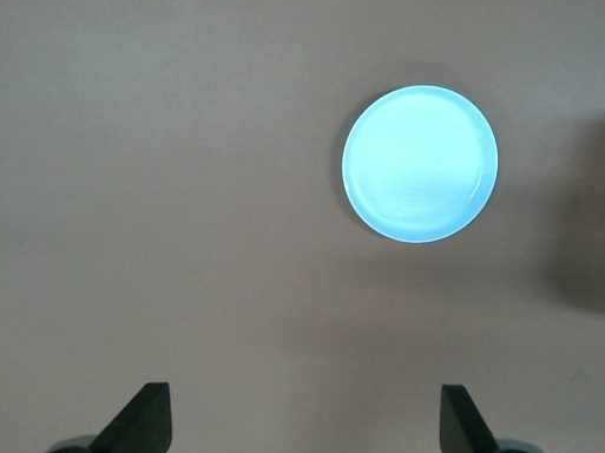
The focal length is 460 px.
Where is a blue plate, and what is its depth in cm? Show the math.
Position in the image: (420, 152)
Endpoints: (419, 86), (419, 242)
Apparent size = 242 - 86 = 156 px
Real size ≈ 18.4 cm
Depth = focal length · real size / apparent size = 460 · 18.4 / 156 = 54.3 cm
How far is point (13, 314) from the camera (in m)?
0.596
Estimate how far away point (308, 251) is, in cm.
58.3
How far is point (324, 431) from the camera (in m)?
0.643
